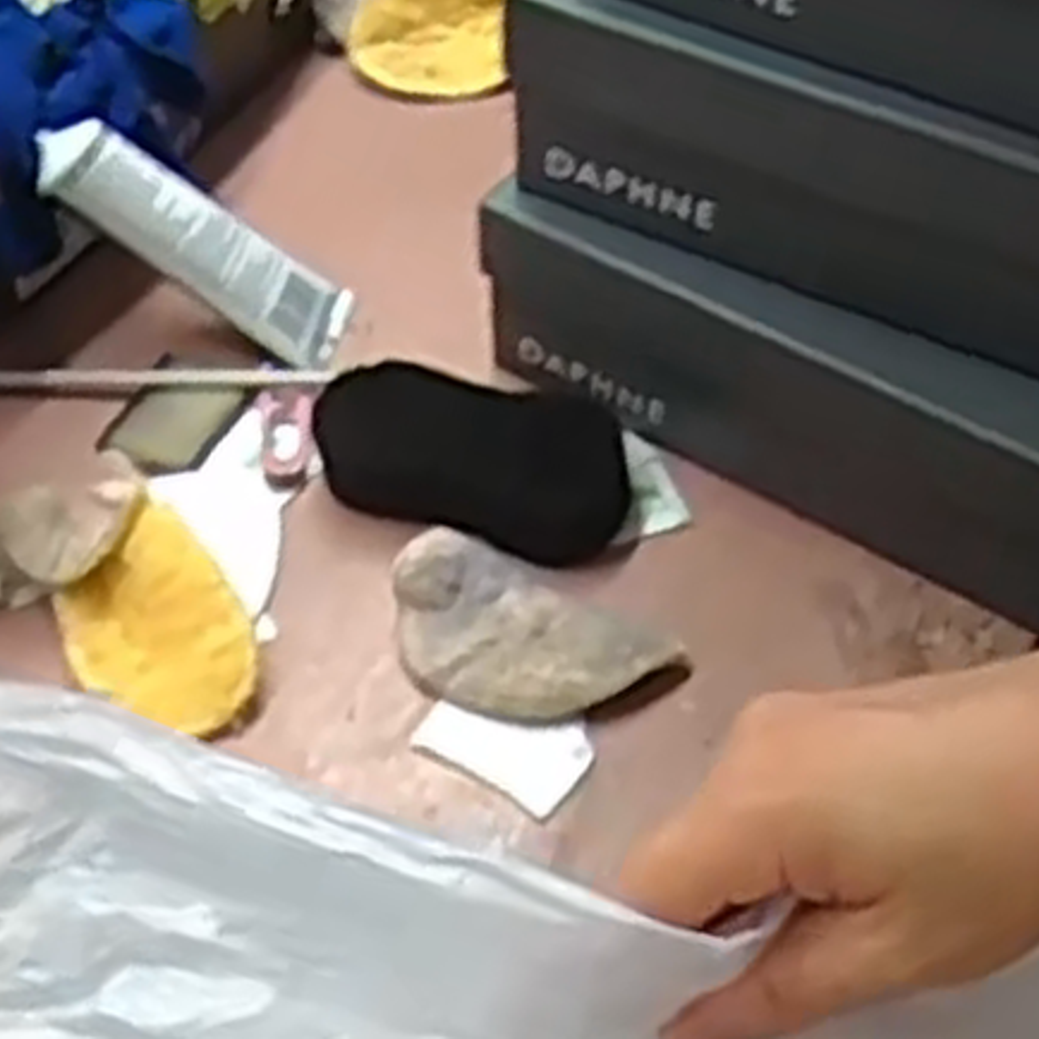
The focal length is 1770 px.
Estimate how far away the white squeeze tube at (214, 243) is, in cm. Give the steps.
Endpoints: (37, 136), (339, 345)
Actual span ≈ 15.8 cm
Apparent span = sqrt((339 - 37)^2 + (345 - 136)^2) = 367 px
Distance from the camera = focal length * actual span / apparent span = 1770 * 15.8 / 367 = 76.2 cm
